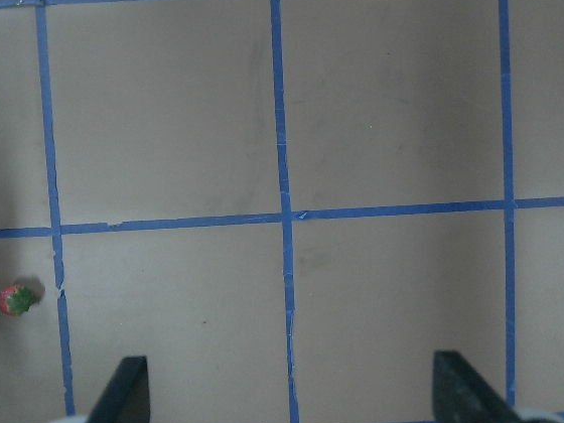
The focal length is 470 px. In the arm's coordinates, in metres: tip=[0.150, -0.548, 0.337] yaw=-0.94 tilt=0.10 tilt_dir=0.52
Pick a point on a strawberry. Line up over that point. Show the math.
Strawberry: pixel (16, 299)
Where the gripper would land: (264, 250)
Offset right in the image ≈ -0.250 m
Offset up in the image ≈ -0.040 m
Image right, in the arm's axes = (cos(yaw), sin(yaw)) = (cos(-0.94), sin(-0.94)) = (0.590, -0.808)
Image up, in the arm's axes = (-sin(yaw), cos(yaw)) = (0.808, 0.590)
Move = offset right × image right + offset up × image up = -0.250 × (0.590, -0.808) + (-0.040) × (0.808, 0.590) = (-0.180, 0.178) m
Target = tip + move = (0.150, -0.548) + (-0.180, 0.178) = (-0.030, -0.370) m
Length of the move = √((-0.180)² + 0.178²) = 0.253 m
Lined up to begin with (within 0.02 m)? 0.253 ≥ 0.02, so no
